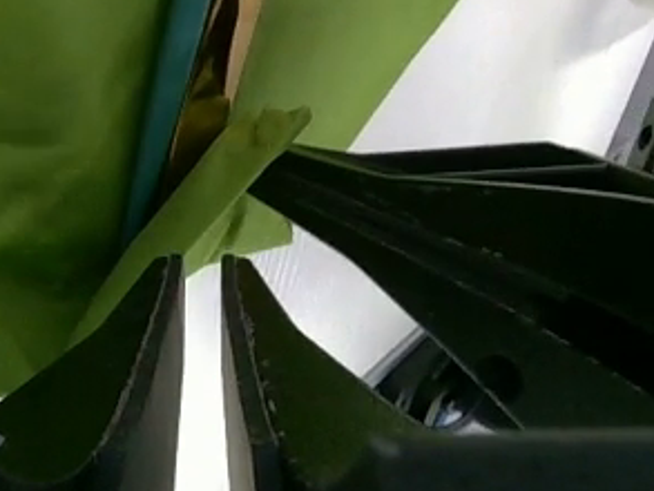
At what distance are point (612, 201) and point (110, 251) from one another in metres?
0.098

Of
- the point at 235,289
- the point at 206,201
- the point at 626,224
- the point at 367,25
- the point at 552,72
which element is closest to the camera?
the point at 235,289

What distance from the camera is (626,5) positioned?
1.681 ft

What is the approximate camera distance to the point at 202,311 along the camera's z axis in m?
0.242

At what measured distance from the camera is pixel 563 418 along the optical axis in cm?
16.1

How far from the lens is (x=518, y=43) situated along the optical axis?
372 mm

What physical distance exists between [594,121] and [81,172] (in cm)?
49.5

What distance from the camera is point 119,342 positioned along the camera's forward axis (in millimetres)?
103

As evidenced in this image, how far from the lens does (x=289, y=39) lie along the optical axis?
0.208 metres

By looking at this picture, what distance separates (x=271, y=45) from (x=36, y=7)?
0.263ft

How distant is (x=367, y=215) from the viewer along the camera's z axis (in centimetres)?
18.4

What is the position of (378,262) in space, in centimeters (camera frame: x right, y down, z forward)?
(1.0, 0.3, 18.3)

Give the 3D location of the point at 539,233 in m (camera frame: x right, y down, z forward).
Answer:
(0.038, -0.003, 0.164)

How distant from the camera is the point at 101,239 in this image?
0.178 metres

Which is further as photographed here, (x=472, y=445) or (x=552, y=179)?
(x=552, y=179)

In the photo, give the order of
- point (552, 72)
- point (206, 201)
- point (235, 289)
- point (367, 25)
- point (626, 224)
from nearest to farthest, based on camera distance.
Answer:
point (235, 289)
point (626, 224)
point (206, 201)
point (367, 25)
point (552, 72)

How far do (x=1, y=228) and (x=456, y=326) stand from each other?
0.287ft

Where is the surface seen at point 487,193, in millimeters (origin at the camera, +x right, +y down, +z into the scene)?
(30, -10, 171)

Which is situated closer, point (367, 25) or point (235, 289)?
point (235, 289)

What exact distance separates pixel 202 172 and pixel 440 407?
33.7 centimetres

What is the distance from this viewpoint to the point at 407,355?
44.6 cm

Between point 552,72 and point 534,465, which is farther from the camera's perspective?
point 552,72

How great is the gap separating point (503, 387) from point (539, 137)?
333mm
